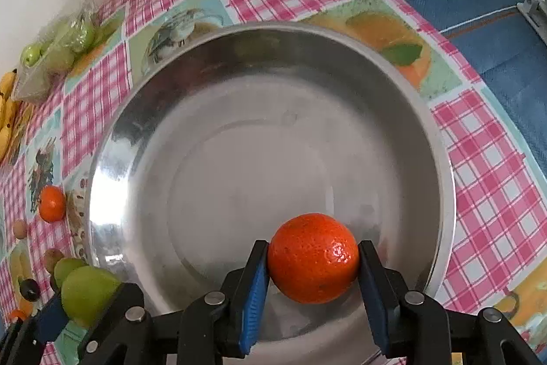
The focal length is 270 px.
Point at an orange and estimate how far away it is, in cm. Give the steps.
Position in the image: (313, 252)
Endpoints: (267, 258), (359, 258)
Apparent span = 359 - 267 = 92 px
Real span ≈ 3.8 cm
Distance = focal length * real span / apparent span = 270 * 3.8 / 92 = 11.2 cm
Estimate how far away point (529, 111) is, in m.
0.153
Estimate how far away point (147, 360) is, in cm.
5.1
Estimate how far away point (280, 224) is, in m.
0.160
